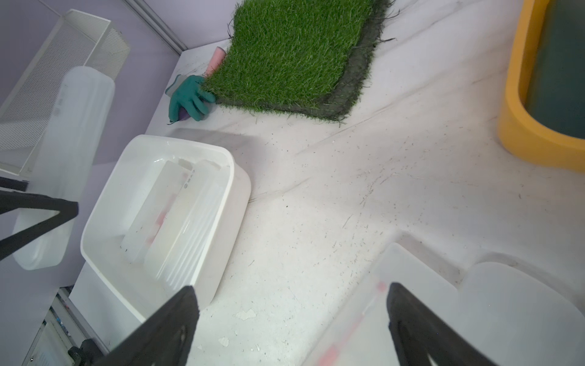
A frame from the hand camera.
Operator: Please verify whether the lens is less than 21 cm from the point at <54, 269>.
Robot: no
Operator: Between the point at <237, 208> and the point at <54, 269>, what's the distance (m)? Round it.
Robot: about 0.57 m
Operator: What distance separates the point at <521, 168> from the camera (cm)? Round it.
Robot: about 22 cm
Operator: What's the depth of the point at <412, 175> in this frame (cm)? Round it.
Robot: about 26 cm
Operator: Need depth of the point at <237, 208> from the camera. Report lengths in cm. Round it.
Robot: about 33 cm
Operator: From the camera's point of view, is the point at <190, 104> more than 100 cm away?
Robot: no
